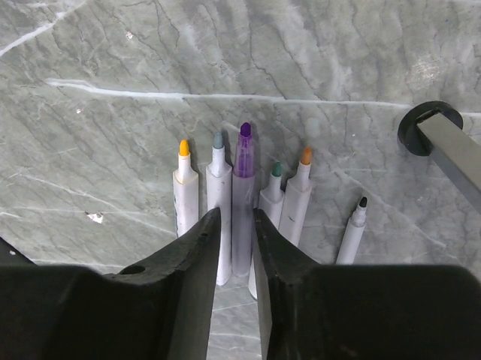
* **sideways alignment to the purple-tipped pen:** Right 4 mm
